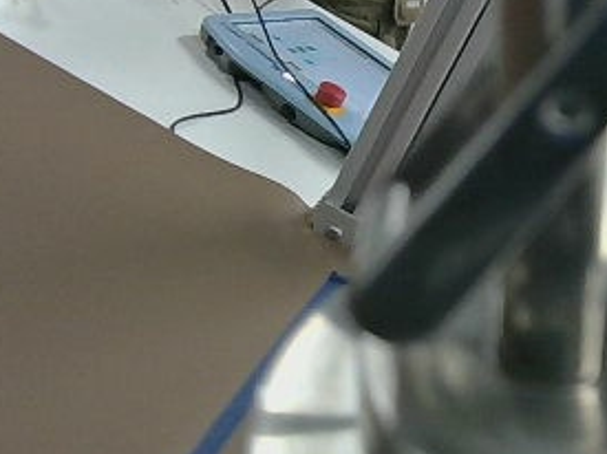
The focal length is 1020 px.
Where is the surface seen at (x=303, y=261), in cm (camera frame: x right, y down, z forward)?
(0.0, 2.0, 61.6)

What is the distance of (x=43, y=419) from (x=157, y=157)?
0.243 meters

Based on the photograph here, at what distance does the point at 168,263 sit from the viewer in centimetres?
56.8

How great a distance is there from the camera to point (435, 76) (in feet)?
1.888

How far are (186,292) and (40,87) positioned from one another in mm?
200

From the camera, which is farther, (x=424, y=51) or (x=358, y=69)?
(x=358, y=69)

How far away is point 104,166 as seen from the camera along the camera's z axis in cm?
62.3

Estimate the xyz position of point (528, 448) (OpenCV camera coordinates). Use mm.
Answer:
(29, 28, 129)

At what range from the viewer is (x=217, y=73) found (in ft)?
3.443

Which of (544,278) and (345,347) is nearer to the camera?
(544,278)

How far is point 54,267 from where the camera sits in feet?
1.737

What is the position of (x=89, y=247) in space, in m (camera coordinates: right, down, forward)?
(-0.110, 0.011, 0.554)

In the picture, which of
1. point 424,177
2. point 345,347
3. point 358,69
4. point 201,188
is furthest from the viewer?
point 358,69

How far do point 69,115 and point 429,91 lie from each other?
228 mm

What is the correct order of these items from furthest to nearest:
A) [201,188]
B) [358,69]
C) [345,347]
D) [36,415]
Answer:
[358,69] → [201,188] → [36,415] → [345,347]

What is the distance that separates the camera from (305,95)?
101.3 centimetres

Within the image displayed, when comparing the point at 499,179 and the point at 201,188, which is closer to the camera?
the point at 499,179

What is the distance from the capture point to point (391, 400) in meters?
0.141

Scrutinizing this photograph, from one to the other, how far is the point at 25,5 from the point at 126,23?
104 millimetres

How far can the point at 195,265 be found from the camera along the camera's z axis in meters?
0.576

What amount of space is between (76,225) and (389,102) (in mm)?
186

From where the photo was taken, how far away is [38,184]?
584mm

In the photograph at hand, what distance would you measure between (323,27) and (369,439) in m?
1.090
